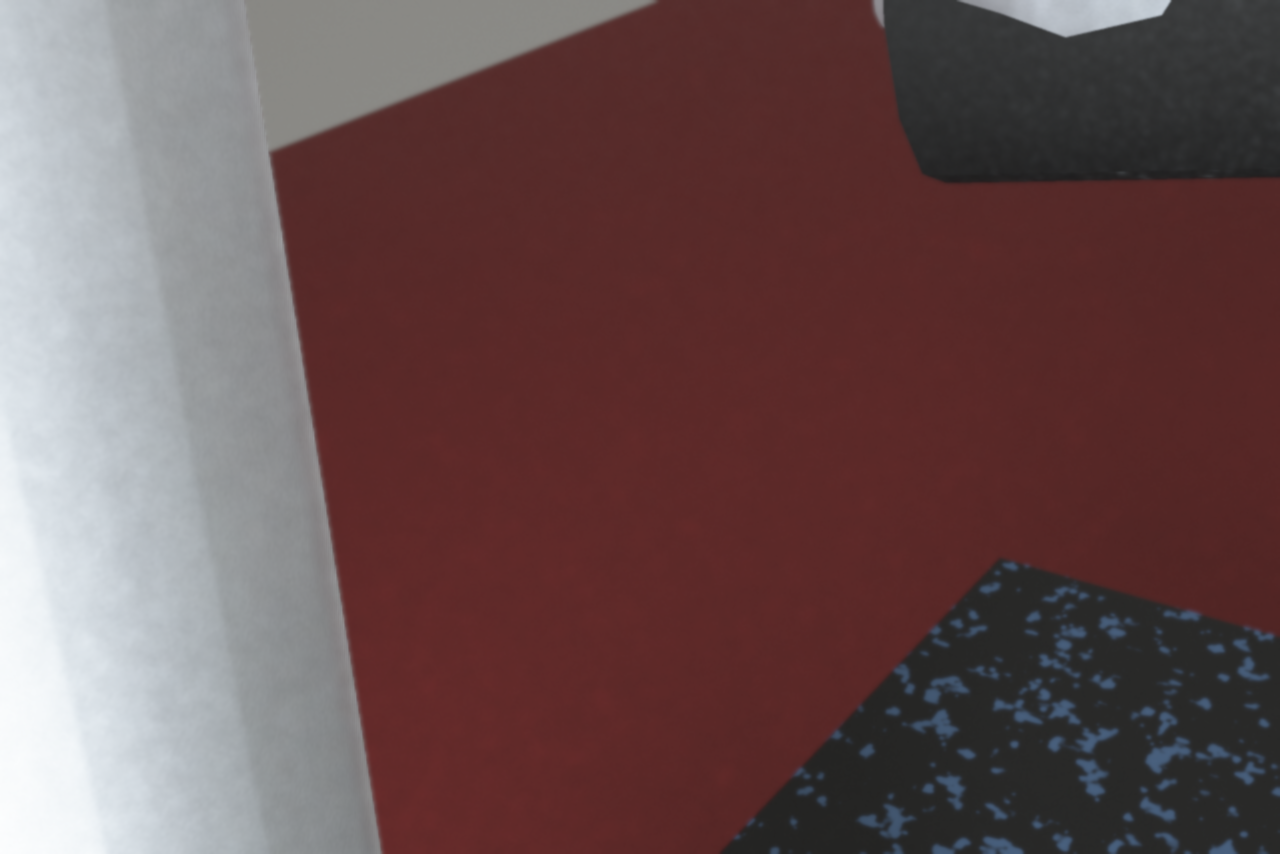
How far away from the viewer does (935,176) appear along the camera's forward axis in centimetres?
31.4

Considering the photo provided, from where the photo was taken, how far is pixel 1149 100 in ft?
0.873

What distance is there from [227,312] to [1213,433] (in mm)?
2056

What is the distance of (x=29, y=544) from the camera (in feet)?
0.434

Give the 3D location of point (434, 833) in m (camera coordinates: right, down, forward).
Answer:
(-0.239, 0.472, 1.521)

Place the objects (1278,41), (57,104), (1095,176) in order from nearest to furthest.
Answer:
(57,104), (1278,41), (1095,176)

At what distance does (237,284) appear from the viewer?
0.150m

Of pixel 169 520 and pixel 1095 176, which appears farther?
pixel 1095 176

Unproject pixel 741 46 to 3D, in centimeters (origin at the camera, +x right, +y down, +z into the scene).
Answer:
(37.8, -141.7, 487.7)

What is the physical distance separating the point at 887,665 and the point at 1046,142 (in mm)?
1424

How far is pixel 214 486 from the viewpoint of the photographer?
147mm

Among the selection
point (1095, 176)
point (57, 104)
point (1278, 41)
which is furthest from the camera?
point (1095, 176)

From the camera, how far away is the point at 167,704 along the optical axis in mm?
146

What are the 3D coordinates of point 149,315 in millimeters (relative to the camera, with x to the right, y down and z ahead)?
(-51, -12, 137)

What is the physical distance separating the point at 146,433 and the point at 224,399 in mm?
11

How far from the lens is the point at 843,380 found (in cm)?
235.2

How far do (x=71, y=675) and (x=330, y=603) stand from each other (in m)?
0.043

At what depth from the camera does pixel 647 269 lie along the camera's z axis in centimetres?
300.9

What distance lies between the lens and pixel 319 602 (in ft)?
0.552

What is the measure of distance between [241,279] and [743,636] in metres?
1.635

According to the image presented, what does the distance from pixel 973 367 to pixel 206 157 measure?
2.259m
